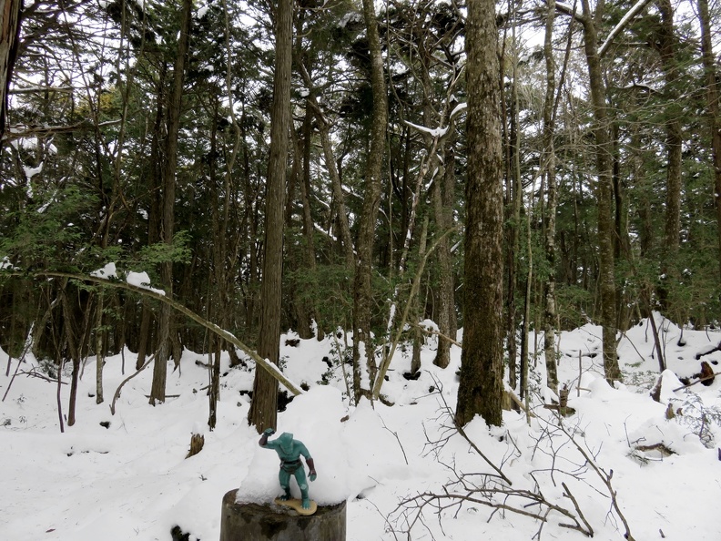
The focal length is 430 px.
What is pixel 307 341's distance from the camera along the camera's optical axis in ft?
47.3

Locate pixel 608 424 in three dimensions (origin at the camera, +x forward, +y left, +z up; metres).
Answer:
(5.29, -3.08, -1.91)

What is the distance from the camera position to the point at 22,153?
36.0ft

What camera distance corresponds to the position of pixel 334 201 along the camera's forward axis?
17906 millimetres

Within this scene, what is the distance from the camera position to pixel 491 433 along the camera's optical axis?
4.48 m

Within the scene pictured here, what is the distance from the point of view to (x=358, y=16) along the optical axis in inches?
444

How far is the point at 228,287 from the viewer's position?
47.8 ft

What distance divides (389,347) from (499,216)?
4030mm

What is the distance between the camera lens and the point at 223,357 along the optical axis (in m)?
16.7

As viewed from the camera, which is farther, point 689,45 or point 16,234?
point 689,45

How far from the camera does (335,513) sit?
2.46 meters

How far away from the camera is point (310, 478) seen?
2545mm

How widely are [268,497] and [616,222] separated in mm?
16024

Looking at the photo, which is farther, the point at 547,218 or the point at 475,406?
the point at 547,218

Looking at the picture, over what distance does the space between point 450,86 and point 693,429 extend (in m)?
7.90

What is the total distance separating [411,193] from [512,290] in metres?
8.95

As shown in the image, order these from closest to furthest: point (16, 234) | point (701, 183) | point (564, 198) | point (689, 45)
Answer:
point (16, 234) → point (689, 45) → point (701, 183) → point (564, 198)

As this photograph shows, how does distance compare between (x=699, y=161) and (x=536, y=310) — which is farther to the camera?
(x=699, y=161)

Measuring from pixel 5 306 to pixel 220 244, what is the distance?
45.6 ft

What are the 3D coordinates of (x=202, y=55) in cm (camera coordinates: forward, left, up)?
(1187, 440, 599)

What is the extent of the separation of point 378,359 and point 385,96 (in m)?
6.31

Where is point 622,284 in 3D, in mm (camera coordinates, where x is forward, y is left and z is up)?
(13578, -8338, -450)

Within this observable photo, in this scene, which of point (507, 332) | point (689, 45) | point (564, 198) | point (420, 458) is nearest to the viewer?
point (420, 458)
